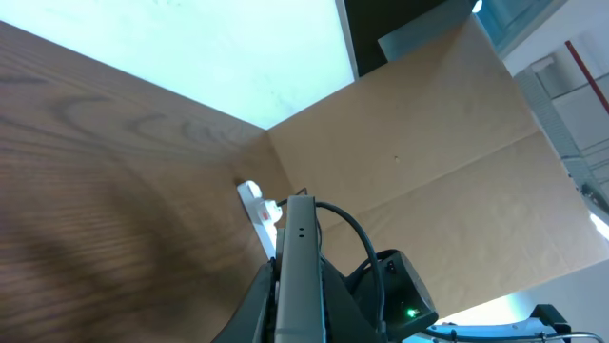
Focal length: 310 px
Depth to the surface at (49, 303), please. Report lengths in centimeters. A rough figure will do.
About 25 cm

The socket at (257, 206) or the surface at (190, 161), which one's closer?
The surface at (190, 161)

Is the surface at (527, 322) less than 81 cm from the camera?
Yes

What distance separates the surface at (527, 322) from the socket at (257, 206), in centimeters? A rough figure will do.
About 48 cm

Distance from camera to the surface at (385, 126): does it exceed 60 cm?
Yes

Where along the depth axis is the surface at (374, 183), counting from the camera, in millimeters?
About 1020 mm

